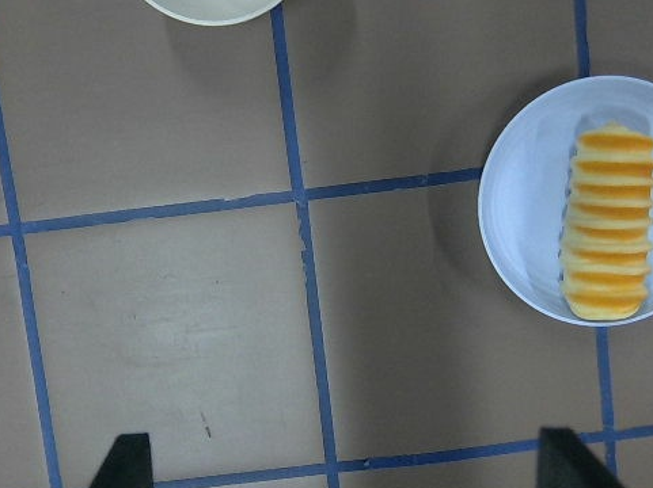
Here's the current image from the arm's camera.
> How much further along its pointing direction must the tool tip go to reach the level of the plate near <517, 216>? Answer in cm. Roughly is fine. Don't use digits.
thirty-seven centimetres
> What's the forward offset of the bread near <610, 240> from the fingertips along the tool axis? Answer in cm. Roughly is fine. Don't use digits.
thirty-three centimetres
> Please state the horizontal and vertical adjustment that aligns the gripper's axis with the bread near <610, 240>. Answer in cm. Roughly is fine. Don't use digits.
right: twenty-three centimetres and up: zero centimetres
